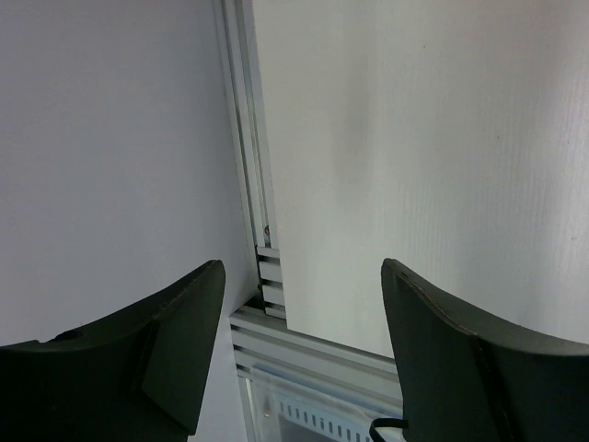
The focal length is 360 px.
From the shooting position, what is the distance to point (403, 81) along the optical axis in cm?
24.9

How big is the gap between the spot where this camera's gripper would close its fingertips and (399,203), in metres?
0.15

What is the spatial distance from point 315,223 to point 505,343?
26.3 cm

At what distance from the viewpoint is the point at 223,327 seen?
42.5cm

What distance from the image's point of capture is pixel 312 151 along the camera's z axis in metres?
0.30

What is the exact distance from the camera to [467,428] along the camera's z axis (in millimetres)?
73

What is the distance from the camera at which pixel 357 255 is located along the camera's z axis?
1.034ft

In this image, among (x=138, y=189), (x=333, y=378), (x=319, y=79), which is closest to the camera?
(x=319, y=79)

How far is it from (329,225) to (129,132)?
0.18 meters

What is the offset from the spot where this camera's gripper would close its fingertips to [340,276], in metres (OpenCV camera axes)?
(0.037, 0.032, 0.182)

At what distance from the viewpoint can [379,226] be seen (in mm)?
295

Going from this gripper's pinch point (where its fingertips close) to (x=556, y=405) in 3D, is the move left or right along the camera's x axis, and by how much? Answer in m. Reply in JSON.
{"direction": "right", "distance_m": 0.036}

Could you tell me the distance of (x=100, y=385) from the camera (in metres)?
0.06

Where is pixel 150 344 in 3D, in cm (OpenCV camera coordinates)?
(-3.3, 2.8, 8.0)

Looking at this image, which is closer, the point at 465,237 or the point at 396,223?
the point at 465,237

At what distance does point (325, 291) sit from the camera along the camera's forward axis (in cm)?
34.6

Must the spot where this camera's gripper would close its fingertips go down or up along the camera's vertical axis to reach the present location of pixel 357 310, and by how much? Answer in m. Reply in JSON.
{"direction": "down", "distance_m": 0.064}

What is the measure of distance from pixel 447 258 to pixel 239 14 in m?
0.27

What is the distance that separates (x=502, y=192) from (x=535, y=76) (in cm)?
7.3

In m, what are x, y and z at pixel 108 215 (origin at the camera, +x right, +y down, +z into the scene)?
(-0.151, -0.005, 0.283)

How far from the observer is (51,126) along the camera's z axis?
0.24 m

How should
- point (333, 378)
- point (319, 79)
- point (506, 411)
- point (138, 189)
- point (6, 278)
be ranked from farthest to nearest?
point (333, 378) → point (138, 189) → point (319, 79) → point (6, 278) → point (506, 411)

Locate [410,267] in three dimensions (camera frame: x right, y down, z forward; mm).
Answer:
(91, 37, 293)

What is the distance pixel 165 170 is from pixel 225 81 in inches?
4.45

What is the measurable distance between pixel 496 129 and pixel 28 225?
31.3cm

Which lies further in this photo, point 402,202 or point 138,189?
point 138,189

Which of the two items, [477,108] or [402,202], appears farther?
[402,202]
